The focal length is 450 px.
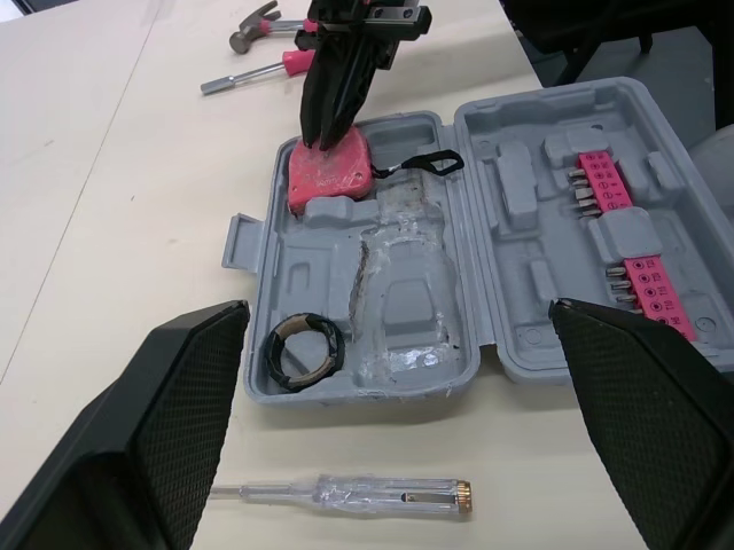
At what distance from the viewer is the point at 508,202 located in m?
0.26

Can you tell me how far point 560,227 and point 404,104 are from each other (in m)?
0.18

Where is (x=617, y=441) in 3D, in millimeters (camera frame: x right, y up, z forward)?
(45, -30, 79)

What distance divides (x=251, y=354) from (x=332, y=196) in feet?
0.38

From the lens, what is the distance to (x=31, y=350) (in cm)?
31.5

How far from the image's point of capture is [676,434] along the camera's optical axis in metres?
0.06

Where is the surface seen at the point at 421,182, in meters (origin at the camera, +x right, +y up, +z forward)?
(0.036, 0.060, 0.292)

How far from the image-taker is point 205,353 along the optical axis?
7.7cm

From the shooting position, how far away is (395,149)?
32.2cm

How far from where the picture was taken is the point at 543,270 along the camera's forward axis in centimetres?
23.3

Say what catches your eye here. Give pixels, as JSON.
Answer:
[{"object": "clear screwdriver", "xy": [356, 494]}]

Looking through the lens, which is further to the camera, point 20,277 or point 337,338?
point 20,277

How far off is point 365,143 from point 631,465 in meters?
0.27

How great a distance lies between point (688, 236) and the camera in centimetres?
23.3

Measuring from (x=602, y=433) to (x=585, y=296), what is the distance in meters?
0.16

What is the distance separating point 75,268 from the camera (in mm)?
350

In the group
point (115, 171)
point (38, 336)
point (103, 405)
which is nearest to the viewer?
point (103, 405)

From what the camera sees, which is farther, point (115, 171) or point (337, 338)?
point (115, 171)
